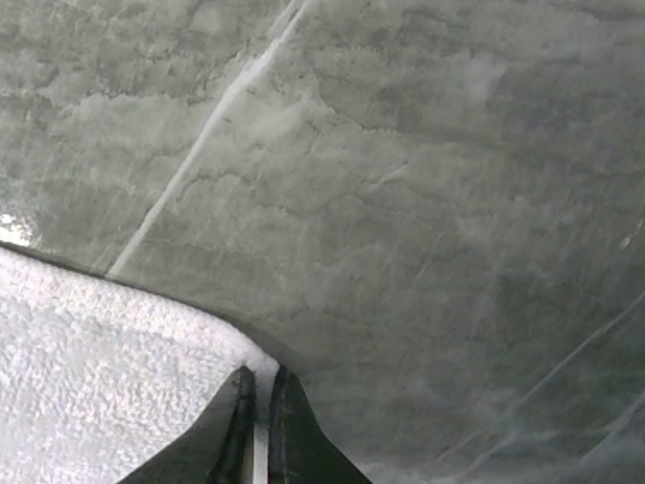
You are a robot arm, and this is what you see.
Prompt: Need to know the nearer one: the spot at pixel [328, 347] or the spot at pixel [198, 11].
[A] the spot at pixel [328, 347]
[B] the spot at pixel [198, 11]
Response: B

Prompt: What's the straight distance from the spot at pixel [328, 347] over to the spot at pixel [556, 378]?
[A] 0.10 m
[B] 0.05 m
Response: B

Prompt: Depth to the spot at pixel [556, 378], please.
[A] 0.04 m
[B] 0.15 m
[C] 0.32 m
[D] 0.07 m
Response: B

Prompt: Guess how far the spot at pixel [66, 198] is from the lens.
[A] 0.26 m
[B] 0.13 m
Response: B

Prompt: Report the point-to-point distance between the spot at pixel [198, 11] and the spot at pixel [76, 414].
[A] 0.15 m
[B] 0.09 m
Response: B

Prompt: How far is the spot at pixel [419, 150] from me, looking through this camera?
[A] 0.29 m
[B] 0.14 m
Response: B

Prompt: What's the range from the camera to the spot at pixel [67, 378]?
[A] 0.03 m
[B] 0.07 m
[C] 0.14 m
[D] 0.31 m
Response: C

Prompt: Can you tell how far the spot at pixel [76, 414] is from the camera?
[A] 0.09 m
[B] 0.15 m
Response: B

